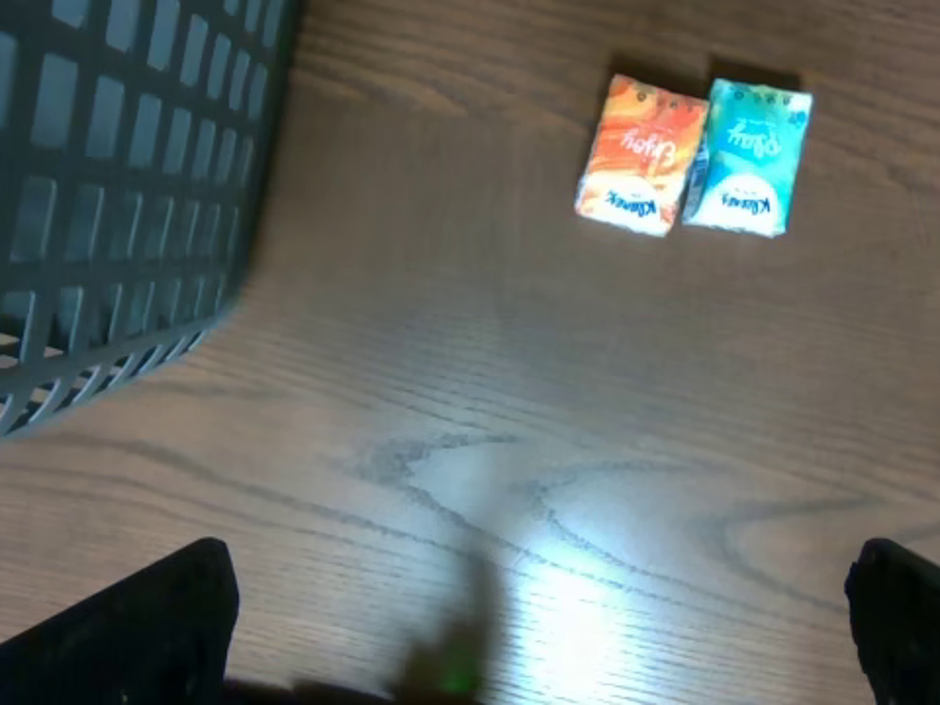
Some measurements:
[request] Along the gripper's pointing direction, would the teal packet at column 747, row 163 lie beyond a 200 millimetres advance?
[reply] yes
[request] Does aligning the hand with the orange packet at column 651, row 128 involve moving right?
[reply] yes
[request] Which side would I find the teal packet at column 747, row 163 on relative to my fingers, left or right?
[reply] right
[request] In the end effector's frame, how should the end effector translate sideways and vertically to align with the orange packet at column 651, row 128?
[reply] 59 millimetres right, 32 millimetres up
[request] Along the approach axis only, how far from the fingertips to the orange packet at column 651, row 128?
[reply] 278 millimetres
